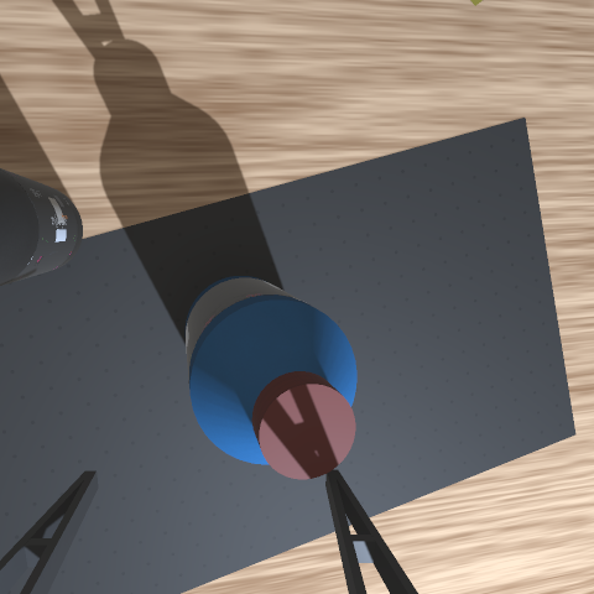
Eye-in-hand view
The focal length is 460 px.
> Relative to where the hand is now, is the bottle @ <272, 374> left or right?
right
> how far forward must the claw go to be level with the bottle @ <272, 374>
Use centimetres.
1.3
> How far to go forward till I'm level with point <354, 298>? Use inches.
6.0
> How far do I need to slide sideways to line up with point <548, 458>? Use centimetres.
right 23.0
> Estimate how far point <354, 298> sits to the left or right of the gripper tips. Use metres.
right 0.077
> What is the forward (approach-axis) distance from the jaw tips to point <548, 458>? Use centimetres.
16.3
